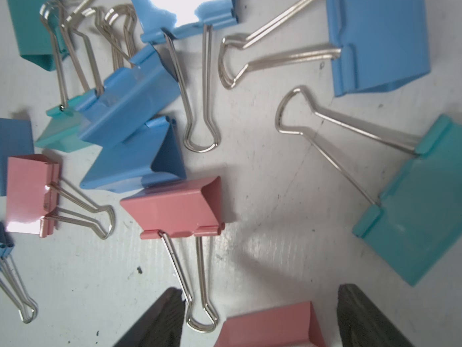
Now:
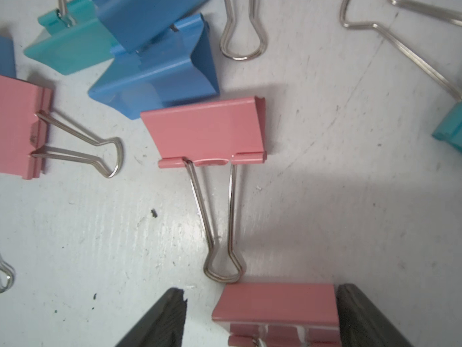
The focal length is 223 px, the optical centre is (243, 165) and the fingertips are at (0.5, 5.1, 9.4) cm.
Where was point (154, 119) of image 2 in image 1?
[133, 205]
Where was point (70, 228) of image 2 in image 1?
[77, 275]
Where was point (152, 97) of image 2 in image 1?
[132, 183]
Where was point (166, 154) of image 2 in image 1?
[146, 227]
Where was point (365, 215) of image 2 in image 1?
[305, 288]
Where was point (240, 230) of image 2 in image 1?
[210, 288]
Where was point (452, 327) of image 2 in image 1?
out of view
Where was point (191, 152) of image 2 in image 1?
[165, 226]
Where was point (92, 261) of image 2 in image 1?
[94, 304]
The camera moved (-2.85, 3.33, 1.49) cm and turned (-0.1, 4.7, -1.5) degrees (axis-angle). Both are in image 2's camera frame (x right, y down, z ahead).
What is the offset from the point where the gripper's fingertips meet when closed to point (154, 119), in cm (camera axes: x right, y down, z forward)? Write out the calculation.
Match in image 1: (133, 205)
Lens distortion: small
With the camera's turn undone = (133, 205) rotated by (0.1, -4.7, 1.5) degrees = (108, 203)
Disparity in y = 203 − 119 = 84 px
Pixels from centre = 203 − 165 = 38 px
Depth = (focal length × move down − pixels from centre × move ahead) ÷ disparity = (223 × 3.33 − 38 × 1.49) ÷ 84 = (742.59 − 56.62) ÷ 84 = 685.97 ÷ 84 = 8.2 cm
Right of the camera = (x − centre x) × depth ÷ focal length = (154 − 243) × 8.2 ÷ 223 = -3.3 cm
Down from the camera = (y − centre y) × depth ÷ focal length = (119 − 165) × 8.2 ÷ 223 = -1.7 cm
From the fingertips = (right, down, depth) − fingertips = (-3.3, -1.7, 8.2) − (0.5, 5.1, 9.4) = (-3.8, -6.8, -1.2) cm
Would closing now pinch that exact spot? no
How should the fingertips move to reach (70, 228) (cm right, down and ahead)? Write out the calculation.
Match in image 1: (77, 275)
Lens distortion: small
With the camera's turn undone = (77, 275) rotated by (0.1, -4.7, 1.5) degrees = (44, 277)
Disparity in y = 277 − 228 = 49 px
Pixels from centre = 277 − 165 = 112 px
Depth = (focal length × move down − pixels from centre × move ahead) ÷ disparity = (223 × 3.33 − 112 × 1.49) ÷ 49 = (742.59 − 166.88) ÷ 49 = 575.71 ÷ 49 = 11.7 cm
Right of the camera ≈ -9.1 cm
Down from the camera ≈ 3.1 cm
From the fingertips = (right, down, depth) − fingertips = (-9.1, 3.1, 11.7) − (0.5, 5.1, 9.4) = (-9.6, -2.0, 2.3) cm
Would closing now pinch that exact spot? no
